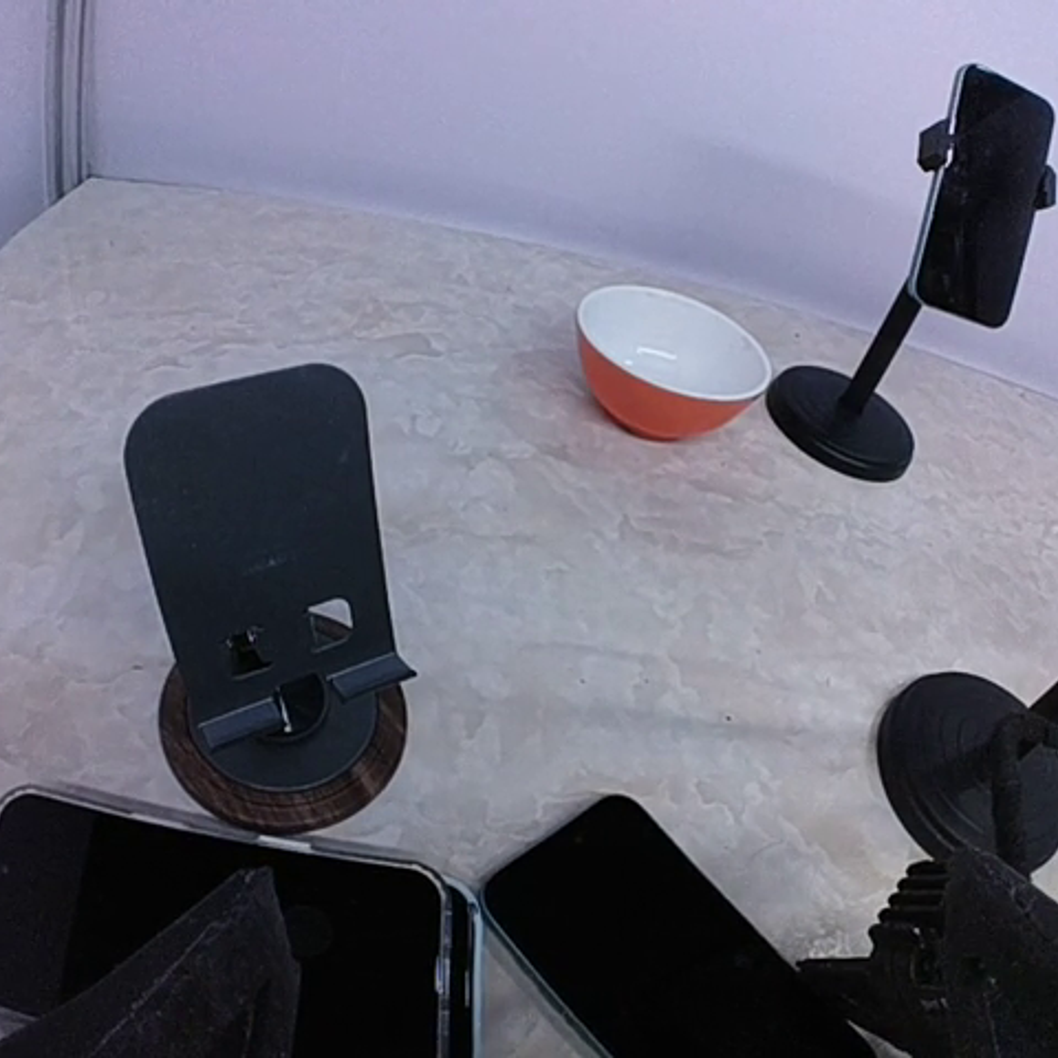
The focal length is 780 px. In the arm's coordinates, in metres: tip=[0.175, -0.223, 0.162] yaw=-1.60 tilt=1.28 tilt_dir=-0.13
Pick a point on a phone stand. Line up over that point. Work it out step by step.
Phone stand: pixel (258, 611)
Where the gripper would land: (453, 1055)
Gap right in the image ≈ -0.077 m
Gap up in the image ≈ 0.100 m
Image right, in the arm's axes = (cos(yaw), sin(yaw)) = (cos(-1.60), sin(-1.60)) = (-0.029, -1.000)
Image up, in the arm's axes = (-sin(yaw), cos(yaw)) = (1.000, -0.029)
Move = gap right × image right + gap up × image up = -0.077 × (-0.029, -1.000) + 0.100 × (1.000, -0.029) = (0.102, 0.074) m
Goal = tip + move = (0.175, -0.223) + (0.102, 0.074) = (0.277, -0.149) m
Length of the move = √(0.102² + 0.074²) = 0.126 m
Lined up already (within 0.02 m)? 0.126 ≥ 0.02, so no
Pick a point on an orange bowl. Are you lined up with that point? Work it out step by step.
Orange bowl: pixel (679, 342)
Where the gripper would land: (453, 1055)
Gap right in the image ≈ 0.089 m
Gap up in the image ≈ 0.395 m
Image right, in the arm's axes = (cos(yaw), sin(yaw)) = (cos(-1.60), sin(-1.60)) = (-0.029, -1.000)
Image up, in the arm's axes = (-sin(yaw), cos(yaw)) = (1.000, -0.029)
Move = gap right × image right + gap up × image up = 0.089 × (-0.029, -1.000) + 0.395 × (1.000, -0.029) = (0.392, -0.100) m
Goal = tip + move = (0.175, -0.223) + (0.392, -0.100) = (0.567, -0.323) m
Length of the move = √(0.392² + (-0.100)²) = 0.405 m
Lined up (within 0.02 m)? 0.405 ≥ 0.02, so no
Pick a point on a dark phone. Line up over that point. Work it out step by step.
Dark phone: pixel (979, 221)
Where the gripper would land: (453, 1055)
Gap right in the image ≈ 0.209 m
Gap up in the image ≈ 0.355 m
Image right, in the arm's axes = (cos(yaw), sin(yaw)) = (cos(-1.60), sin(-1.60)) = (-0.029, -1.000)
Image up, in the arm's axes = (-sin(yaw), cos(yaw)) = (1.000, -0.029)
Move = gap right × image right + gap up × image up = 0.209 × (-0.029, -1.000) + 0.355 × (1.000, -0.029) = (0.349, -0.219) m
Goal = tip + move = (0.175, -0.223) + (0.349, -0.219) = (0.524, -0.442) m
Length of the move = √(0.349² + (-0.219)²) = 0.412 m
Lined up already (within 0.02 m)? 0.412 ≥ 0.02, so no
